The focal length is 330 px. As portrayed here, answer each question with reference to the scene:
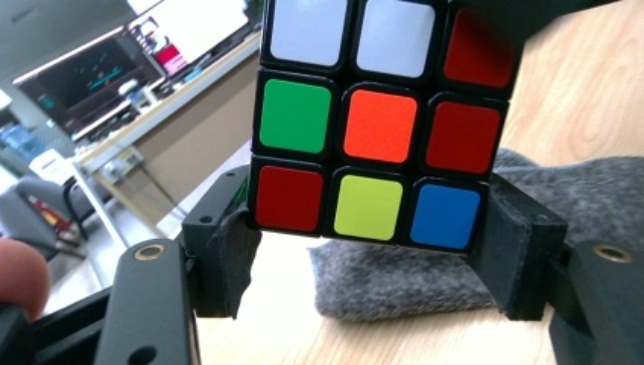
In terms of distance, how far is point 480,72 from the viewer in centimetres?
7.4

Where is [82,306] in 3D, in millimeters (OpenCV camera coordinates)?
(-48, 25, 65)

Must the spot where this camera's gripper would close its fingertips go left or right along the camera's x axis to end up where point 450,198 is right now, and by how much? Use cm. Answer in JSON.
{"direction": "right", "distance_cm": 2.2}

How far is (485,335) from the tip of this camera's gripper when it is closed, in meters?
0.131

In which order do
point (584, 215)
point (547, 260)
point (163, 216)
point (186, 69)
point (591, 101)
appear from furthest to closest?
point (186, 69)
point (163, 216)
point (591, 101)
point (584, 215)
point (547, 260)

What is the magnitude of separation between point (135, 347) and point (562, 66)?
1.377 feet

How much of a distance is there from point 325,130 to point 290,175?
0.014 metres

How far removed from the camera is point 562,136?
0.263 meters

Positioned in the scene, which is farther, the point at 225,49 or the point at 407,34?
the point at 225,49

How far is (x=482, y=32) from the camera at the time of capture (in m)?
0.072

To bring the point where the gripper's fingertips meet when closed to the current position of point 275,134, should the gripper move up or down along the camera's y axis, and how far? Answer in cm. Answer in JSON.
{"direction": "up", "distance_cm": 1.9}

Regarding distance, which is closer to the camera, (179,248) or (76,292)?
(179,248)

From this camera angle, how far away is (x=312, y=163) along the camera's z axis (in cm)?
8.3

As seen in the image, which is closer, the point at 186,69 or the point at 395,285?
the point at 395,285

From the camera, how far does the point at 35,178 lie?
299.3 cm

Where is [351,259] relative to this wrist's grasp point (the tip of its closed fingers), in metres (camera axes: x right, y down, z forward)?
(0.011, 0.045, 0.110)

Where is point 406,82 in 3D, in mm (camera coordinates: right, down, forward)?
(20, -23, 76)

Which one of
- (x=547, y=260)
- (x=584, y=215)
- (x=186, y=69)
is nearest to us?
(x=547, y=260)

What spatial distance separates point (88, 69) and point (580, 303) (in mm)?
2113

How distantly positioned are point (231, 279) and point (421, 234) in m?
0.049

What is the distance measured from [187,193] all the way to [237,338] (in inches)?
56.65

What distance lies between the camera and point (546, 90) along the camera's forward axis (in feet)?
1.042

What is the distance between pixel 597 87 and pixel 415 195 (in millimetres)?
309

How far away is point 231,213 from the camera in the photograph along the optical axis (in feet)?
0.264

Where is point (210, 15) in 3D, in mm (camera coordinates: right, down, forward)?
(-687, -1026, 2021)

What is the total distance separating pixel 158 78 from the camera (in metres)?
1.890

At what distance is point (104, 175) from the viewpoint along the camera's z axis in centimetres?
136.5
